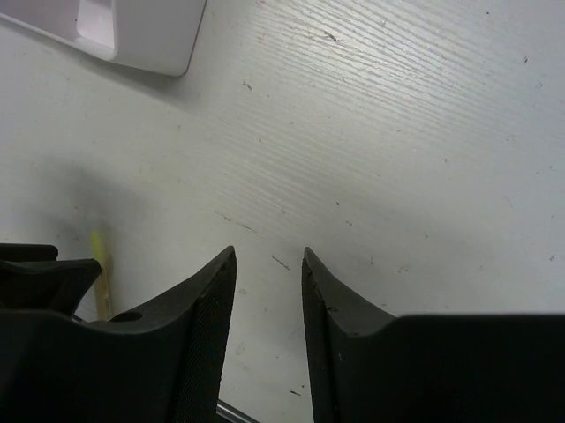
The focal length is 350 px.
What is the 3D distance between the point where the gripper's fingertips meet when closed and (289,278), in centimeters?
11.1

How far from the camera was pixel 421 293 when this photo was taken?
23.5 cm

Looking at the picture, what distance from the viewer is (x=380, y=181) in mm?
225

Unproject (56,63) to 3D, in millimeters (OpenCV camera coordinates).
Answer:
(-172, -116, 260)

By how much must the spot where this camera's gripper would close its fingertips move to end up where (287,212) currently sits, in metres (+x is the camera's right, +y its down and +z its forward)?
(0.010, -0.019, 0.095)

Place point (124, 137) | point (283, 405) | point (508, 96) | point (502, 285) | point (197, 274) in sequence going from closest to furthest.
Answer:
point (197, 274) → point (508, 96) → point (502, 285) → point (124, 137) → point (283, 405)

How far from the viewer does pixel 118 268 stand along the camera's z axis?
0.952ft

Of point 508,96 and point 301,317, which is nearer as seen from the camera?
point 508,96

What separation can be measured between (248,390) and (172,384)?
0.25 metres

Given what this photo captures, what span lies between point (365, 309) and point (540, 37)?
201mm

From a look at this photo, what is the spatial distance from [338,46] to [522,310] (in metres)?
0.21

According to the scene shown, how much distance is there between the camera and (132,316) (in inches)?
3.01

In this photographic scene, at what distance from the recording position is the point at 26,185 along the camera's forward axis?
293mm

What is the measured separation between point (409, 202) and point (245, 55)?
14.4cm

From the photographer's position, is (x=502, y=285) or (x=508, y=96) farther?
(x=502, y=285)

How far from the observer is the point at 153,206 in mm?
269

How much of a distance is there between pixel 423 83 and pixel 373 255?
0.11 m

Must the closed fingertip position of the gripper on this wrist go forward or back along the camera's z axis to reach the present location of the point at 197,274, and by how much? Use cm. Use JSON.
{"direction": "back", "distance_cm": 3.7}

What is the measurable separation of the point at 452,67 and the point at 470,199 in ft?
0.26

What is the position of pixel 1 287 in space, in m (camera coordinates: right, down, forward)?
(-0.149, 0.038, 0.181)

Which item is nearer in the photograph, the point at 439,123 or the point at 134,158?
the point at 439,123

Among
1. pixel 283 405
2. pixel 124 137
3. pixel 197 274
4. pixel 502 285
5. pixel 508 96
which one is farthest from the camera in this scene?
pixel 283 405

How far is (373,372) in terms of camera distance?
4.3 centimetres

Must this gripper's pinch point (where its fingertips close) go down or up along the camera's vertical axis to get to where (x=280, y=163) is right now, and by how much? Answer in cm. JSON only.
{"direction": "up", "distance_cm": 5.3}

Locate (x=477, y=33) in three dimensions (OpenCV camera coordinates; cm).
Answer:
(11.0, -10.4, 19.4)

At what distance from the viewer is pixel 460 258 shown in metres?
0.22

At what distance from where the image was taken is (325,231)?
0.24 metres
